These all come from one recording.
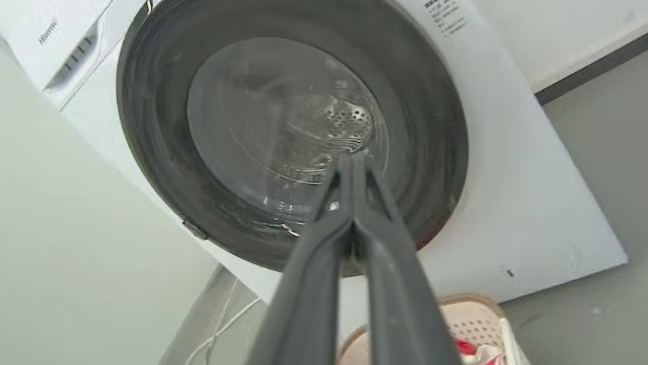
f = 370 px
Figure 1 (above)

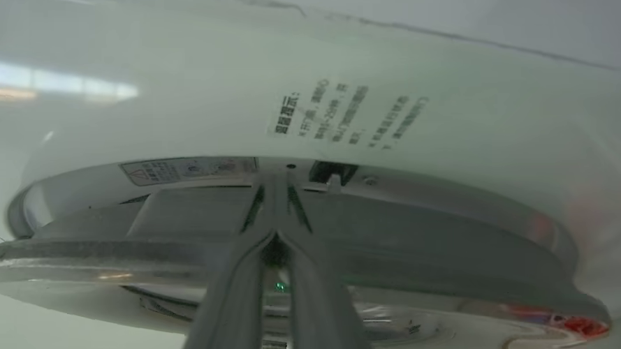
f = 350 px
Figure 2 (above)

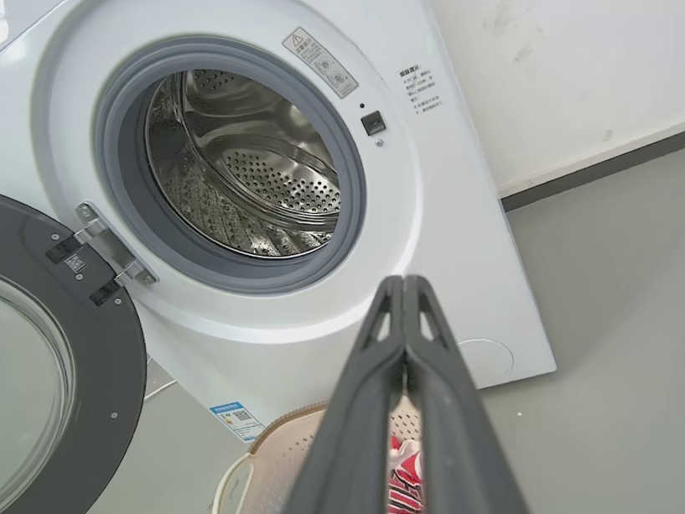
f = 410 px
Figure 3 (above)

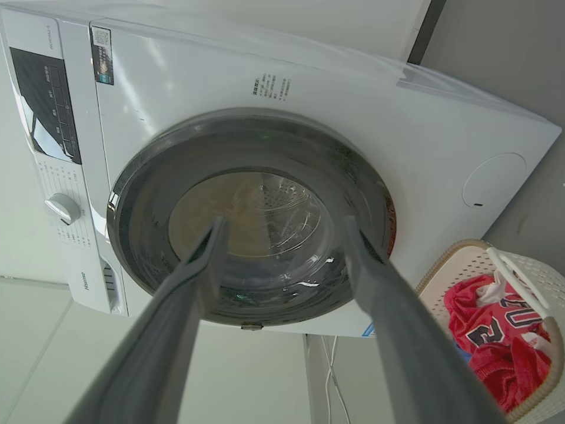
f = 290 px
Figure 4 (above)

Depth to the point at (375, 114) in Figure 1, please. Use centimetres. 51.1
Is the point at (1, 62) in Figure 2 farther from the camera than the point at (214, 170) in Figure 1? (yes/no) No.
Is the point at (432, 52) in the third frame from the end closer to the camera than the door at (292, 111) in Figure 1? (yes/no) Yes.
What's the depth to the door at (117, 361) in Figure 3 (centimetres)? 59.5
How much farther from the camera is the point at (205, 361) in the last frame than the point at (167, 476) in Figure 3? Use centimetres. 36.9
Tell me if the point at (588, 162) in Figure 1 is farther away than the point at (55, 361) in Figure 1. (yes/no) No.
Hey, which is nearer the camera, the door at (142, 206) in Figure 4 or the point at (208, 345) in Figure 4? door at (142, 206) in Figure 4
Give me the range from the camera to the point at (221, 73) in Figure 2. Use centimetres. 10.1
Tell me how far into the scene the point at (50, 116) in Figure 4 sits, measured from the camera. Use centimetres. 40.0
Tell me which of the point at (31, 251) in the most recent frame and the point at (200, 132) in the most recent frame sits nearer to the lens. point at (200, 132) in the most recent frame
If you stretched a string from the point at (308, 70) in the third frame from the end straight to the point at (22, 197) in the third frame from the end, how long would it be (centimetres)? 17.5
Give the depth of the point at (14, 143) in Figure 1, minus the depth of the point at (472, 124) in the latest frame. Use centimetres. 74.5
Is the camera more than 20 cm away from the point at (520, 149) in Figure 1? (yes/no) Yes.
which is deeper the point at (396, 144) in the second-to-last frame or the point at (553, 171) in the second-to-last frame point at (553, 171) in the second-to-last frame
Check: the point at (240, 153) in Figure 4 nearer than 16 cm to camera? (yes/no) No.
